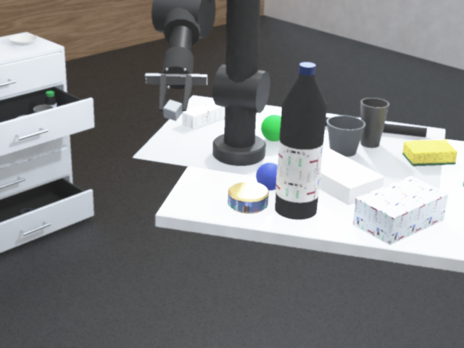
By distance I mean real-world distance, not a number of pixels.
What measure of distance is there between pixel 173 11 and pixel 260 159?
1.360ft

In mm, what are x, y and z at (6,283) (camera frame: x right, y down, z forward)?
(-806, 391, 2747)

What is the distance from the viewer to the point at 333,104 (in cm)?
448.2

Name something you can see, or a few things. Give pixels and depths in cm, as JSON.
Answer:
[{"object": "ball", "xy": [267, 175], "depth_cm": 161.8}, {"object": "cup", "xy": [344, 134], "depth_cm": 178.7}]

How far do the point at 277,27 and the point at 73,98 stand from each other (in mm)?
3213

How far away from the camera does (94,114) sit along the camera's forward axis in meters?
4.21

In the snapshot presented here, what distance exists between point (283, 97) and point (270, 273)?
189.8 cm

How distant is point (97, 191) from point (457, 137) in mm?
1954

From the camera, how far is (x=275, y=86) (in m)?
4.73

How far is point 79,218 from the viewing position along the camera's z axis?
3.13 meters

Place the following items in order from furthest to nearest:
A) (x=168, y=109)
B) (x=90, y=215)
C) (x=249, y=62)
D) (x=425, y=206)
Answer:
(x=90, y=215) > (x=249, y=62) > (x=425, y=206) > (x=168, y=109)

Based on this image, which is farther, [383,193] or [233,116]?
[233,116]

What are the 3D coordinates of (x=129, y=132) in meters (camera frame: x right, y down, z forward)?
(-0.537, -0.218, 4.012)

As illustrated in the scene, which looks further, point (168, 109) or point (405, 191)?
point (405, 191)

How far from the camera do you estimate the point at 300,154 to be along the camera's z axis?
4.855 feet

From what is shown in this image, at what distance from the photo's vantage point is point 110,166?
3.64 metres

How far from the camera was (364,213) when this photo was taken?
4.914ft

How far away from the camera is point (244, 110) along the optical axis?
1.73m
